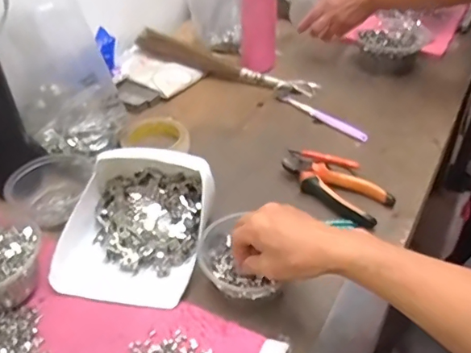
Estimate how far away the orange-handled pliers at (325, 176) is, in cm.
64.5
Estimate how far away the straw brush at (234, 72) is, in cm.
89.3
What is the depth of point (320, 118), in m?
0.78
